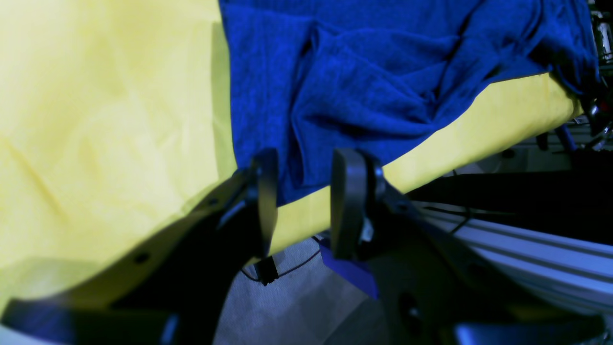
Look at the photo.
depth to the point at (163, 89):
5 inches
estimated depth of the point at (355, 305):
52 inches
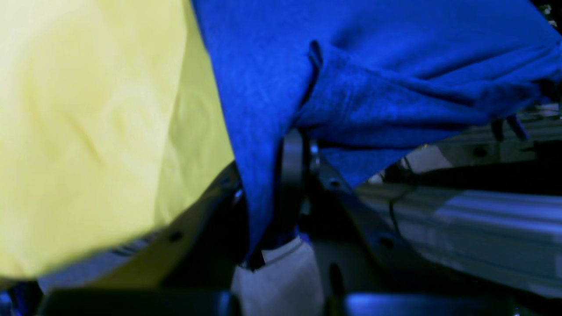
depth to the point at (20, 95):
5 inches
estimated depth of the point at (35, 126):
6 inches
